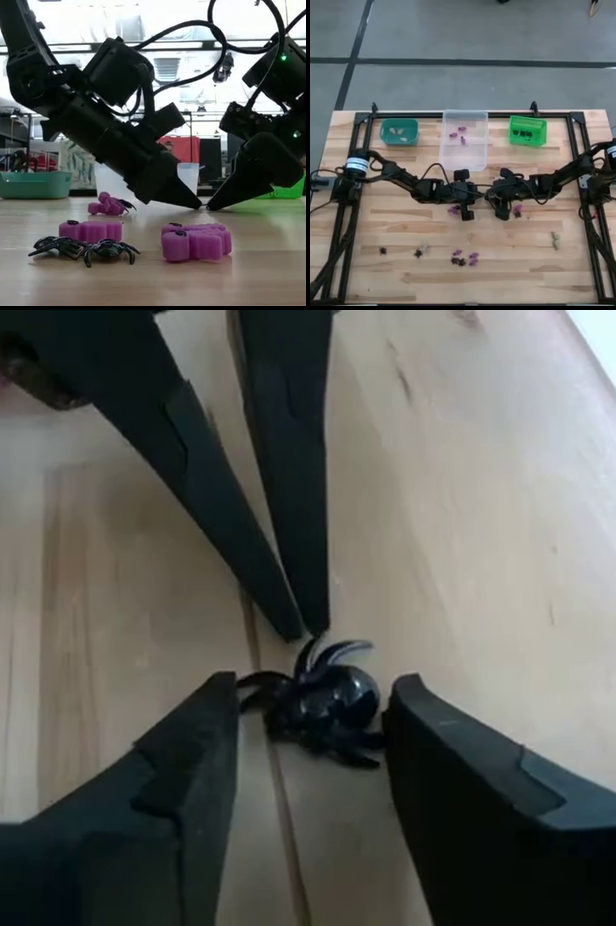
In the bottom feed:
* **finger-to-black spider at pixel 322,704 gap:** 0.8 cm.
